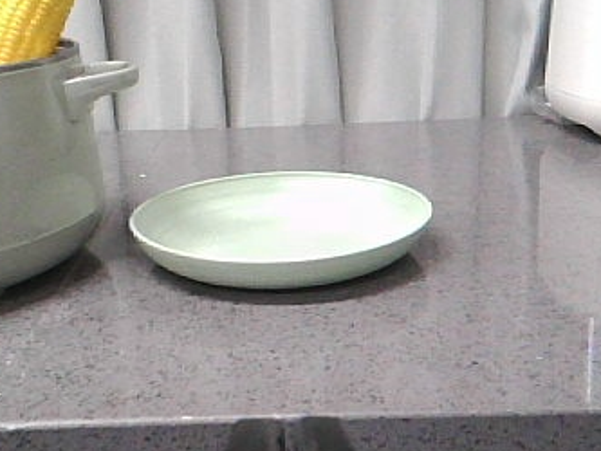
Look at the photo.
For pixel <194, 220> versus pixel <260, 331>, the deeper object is pixel <194, 220>.
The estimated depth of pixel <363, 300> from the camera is 51.1 cm.
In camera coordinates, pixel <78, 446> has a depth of 39.4 cm.
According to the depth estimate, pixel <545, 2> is 94.8 cm from the camera.
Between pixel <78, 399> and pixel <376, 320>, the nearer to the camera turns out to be pixel <78, 399>.
